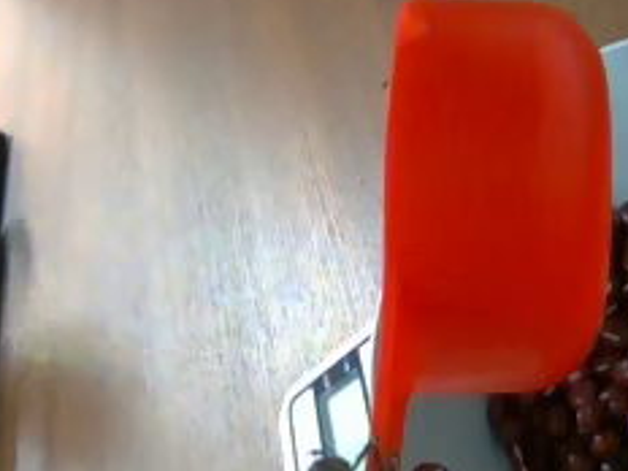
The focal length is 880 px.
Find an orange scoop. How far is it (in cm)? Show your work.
Pixel: (496, 123)
Opposite edges: (385, 227), (609, 237)
Size in the image = sqrt((609 - 385)^2 + (237 - 227)^2) = 224 px
True size ≈ 2.6 cm
Depth = focal length * true size / size in the image = 880 * 2.6 / 224 = 10.2 cm
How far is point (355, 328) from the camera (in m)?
0.331
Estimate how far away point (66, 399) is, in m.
0.437
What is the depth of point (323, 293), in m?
0.351
